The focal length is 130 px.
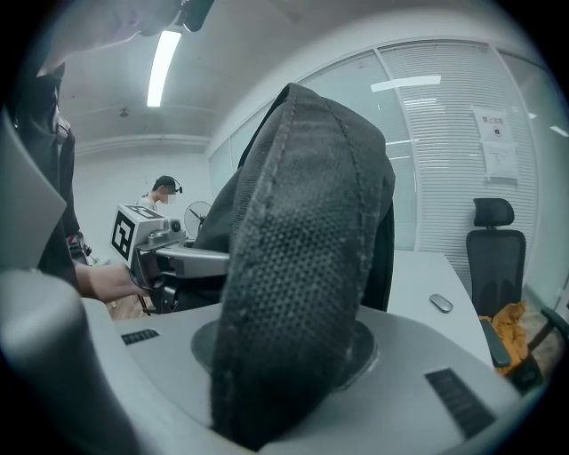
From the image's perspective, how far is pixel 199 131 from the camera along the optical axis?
219.1cm

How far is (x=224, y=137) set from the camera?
6.237 feet

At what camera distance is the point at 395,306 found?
43.4 cm

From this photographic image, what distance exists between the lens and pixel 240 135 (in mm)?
1652

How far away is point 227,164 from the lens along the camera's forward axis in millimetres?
2005

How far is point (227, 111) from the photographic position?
174.7 centimetres

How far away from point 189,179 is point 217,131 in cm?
108.1

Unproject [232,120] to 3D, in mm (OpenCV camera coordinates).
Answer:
(-826, -1644, 1690)

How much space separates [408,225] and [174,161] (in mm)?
3586

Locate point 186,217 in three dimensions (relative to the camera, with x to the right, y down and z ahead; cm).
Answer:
(-193.7, -16.7, 226.6)

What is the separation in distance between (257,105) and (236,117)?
1.668 feet

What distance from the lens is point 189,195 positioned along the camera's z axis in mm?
2328

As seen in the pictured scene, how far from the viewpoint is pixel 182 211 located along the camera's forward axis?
225.4 centimetres
